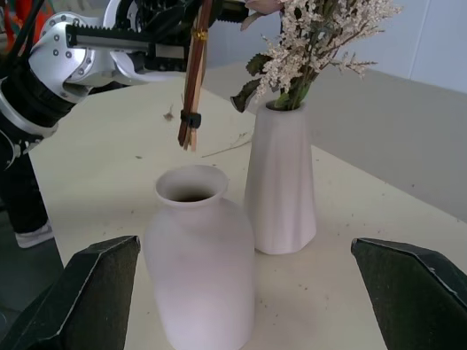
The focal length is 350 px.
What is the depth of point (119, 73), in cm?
29.3
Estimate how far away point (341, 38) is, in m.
0.225
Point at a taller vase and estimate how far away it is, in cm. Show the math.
Pixel: (279, 190)
Edges: (247, 181), (312, 176)
Apparent span = √((312 - 247)² + (181 - 176)²) = 65 px
True span ≈ 6.0 cm
Distance = focal length · true span / apparent span = 350 · 6.0 / 65 = 32.3 cm
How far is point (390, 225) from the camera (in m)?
0.394
